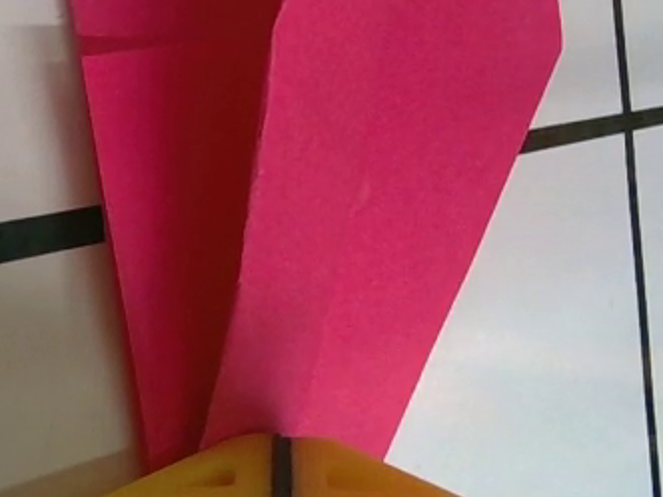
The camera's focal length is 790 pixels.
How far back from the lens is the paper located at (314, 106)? About 9.5cm.
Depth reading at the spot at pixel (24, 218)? About 7.7cm.
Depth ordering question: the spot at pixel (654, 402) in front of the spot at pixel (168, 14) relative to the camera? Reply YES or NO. NO.
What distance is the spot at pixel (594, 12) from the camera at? About 15.6cm.
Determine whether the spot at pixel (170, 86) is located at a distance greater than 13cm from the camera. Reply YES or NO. NO.
